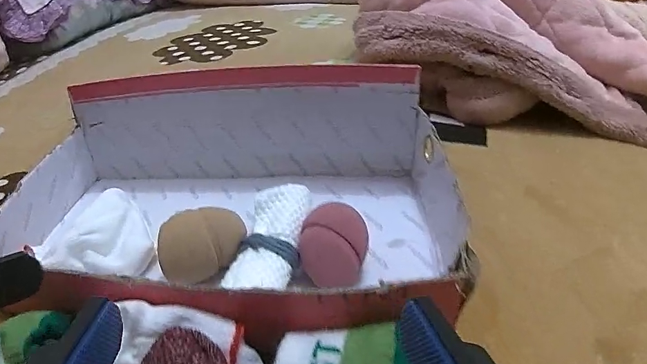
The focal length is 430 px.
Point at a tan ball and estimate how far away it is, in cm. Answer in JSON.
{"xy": [199, 242], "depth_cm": 22.8}
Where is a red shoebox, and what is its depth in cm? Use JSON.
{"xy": [207, 136], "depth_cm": 32.8}
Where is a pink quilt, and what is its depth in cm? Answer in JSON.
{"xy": [502, 33], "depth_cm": 34.5}
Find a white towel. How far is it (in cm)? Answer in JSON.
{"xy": [280, 207], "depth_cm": 25.1}
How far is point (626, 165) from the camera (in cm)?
28.6
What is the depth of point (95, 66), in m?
0.747
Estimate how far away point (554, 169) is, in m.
0.296
